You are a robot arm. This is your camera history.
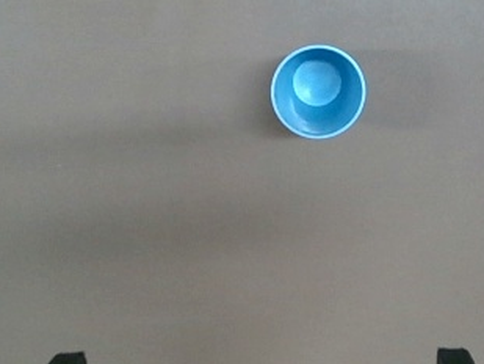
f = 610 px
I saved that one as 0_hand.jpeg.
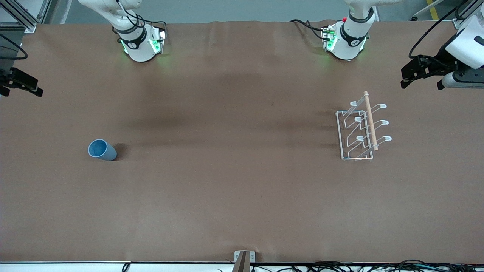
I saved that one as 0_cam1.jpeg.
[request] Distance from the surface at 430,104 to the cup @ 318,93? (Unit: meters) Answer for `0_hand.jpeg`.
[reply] Around 0.113 m
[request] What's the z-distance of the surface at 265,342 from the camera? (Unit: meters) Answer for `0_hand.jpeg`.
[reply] Around 0.675 m
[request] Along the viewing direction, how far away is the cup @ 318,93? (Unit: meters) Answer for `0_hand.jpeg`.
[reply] Around 0.593 m
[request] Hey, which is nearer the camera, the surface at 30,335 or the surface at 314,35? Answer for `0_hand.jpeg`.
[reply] The surface at 314,35
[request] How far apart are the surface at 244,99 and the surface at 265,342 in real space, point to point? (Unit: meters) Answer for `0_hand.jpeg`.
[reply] Around 0.266 m
